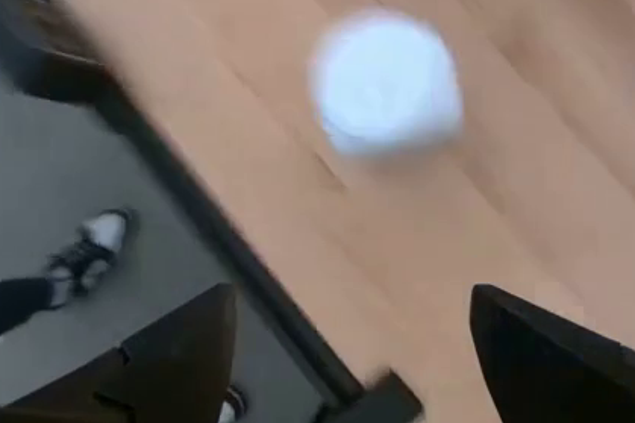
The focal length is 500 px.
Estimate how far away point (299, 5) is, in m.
0.24
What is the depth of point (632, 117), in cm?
20.7
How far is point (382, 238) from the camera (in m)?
0.24
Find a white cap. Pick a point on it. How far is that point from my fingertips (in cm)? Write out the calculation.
Where the fingertips would meet: pixel (361, 305), depth ~ 10.9 cm
White cap: pixel (385, 94), depth ~ 15.0 cm
Ahead = object depth - fingertip depth = 15.0 - 10.9 = 4.1 cm
Right of the fingertips ~ 1.1 cm
Down from the fingertips ~ -5.7 cm
Distance = sqrt(ahead**2 + right**2 + down**2) = sqrt(4.1**2 + 1.1**2 + (-5.7)**2) = 7.1 cm
